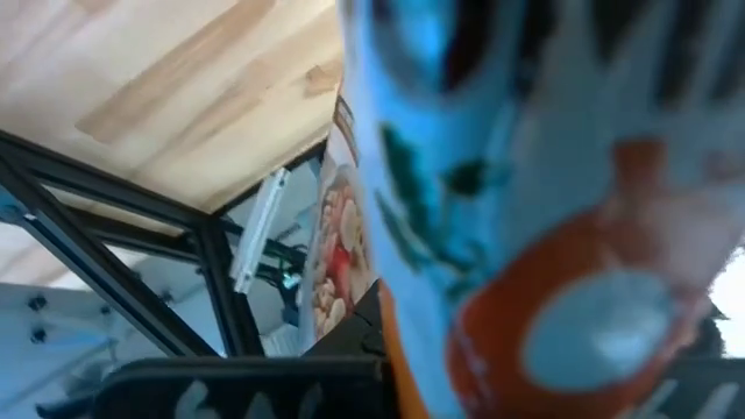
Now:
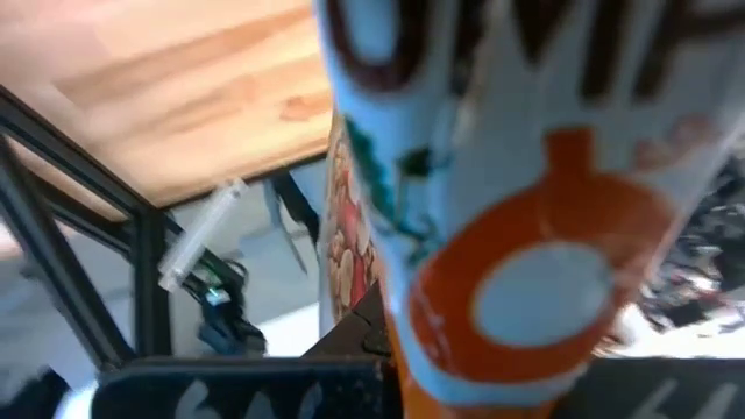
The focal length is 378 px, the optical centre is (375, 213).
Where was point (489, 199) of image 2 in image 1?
moved
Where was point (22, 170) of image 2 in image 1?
[75, 221]
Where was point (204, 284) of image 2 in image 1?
[278, 271]
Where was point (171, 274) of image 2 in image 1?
[243, 277]
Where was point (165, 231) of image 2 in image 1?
[226, 235]
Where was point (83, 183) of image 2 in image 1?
[136, 211]
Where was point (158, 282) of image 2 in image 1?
[233, 287]
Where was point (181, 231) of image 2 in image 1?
[240, 229]
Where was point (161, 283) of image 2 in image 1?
[236, 288]
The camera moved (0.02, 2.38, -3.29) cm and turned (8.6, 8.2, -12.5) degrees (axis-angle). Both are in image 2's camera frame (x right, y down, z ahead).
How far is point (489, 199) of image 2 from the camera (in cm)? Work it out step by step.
Match in image 1: it moved, so can't triangulate
Depth ≈ 4.7 cm
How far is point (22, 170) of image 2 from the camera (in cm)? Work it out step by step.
Match in image 1: (75, 221)
Lens distortion: small
With the camera's turn undone = (75, 221) rotated by (-8.6, -8.2, 12.5) degrees = (-26, 202)
Disparity in x = -26 − 22 = -48 px
Pixels from centre = -26 − 375 = -401 px
Depth = (focal length × move right − pixels from centre × move ahead) / disparity = (378 × 0.02 − (-401) × (-3.29)) / (-48) = (7.56 − 1319.29) / (-48) = -1311.73 / (-48) = 27.3 cm
